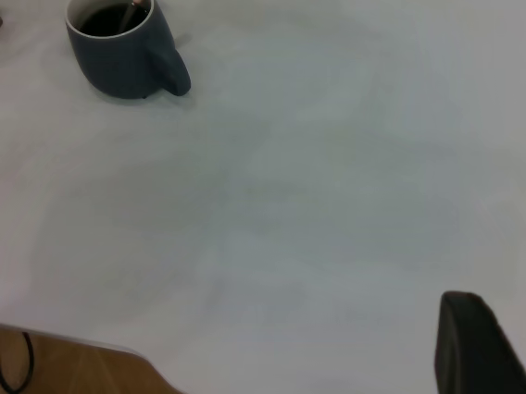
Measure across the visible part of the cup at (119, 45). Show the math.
Physical size: about 9.0 cm
Edges: (79, 63), (168, 25)
Size in pixels = sqrt((168 - 79)^2 + (63 - 25)^2) = 97 px
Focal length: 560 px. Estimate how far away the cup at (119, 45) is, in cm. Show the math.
Depth = focal length * physical size / size in pixels = 560 * 9.0 / 97 = 52.0 cm
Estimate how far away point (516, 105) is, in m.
0.590
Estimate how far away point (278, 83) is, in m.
0.599
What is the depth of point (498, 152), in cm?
56.0
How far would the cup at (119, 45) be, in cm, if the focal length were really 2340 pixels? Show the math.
Depth = focal length * physical size / size in pixels = 2340 * 9.0 / 97 = 217.1 cm
